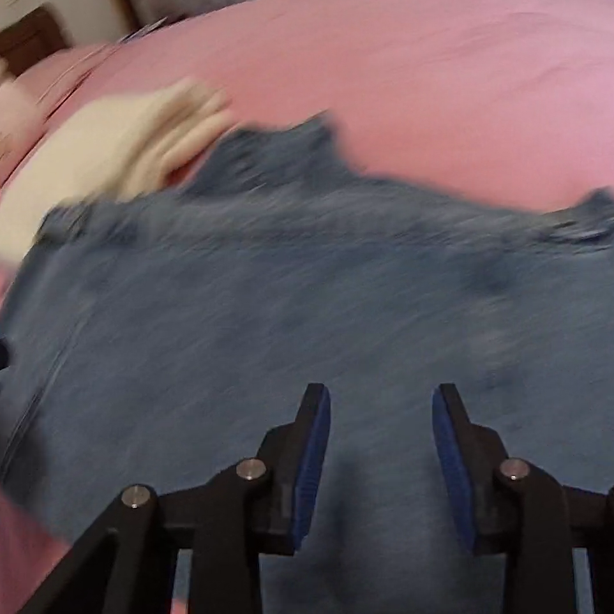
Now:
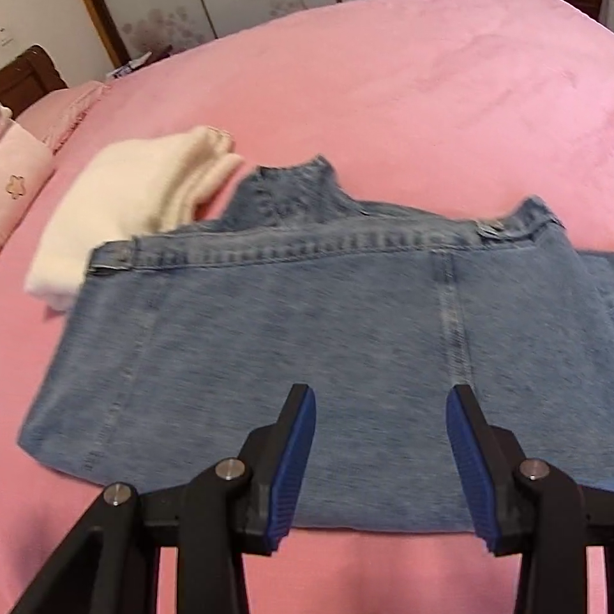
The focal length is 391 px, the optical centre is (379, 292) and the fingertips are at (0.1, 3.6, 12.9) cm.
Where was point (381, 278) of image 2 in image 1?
[391, 280]
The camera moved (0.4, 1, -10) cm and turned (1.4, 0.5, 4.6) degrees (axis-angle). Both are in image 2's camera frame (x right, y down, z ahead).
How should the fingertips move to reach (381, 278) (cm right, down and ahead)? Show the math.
Same point in image 1: (391, 280)
Lens distortion: small
Without the rotation = (391, 280) rotated by (-1.4, -0.5, -4.6) degrees = (387, 289)
Parallax in y = 289 − 278 = 11 px
Pixels from centre = 289 − 292 = -3 px
Depth = (focal length × move down − pixels from centre × move ahead) / parallax = (391 × 1 − (-3) × (-10)) / 11 = (391 − 30) / 11 = 361 / 11 = 32.8 cm
Right of the camera = (x − centre x) × depth / focal length = (381 − 379) × 32.8 / 391 = 0.2 cm
Down from the camera = (y − centre y) × depth / focal length = (278 − 292) × 32.8 / 391 = -1.2 cm
From the fingertips = (right, down, depth) − fingertips = (0.2, -1.2, 32.8) − (0.1, 3.6, 12.9) = (0.1, -4.8, 19.9) cm
Between the fingers? no
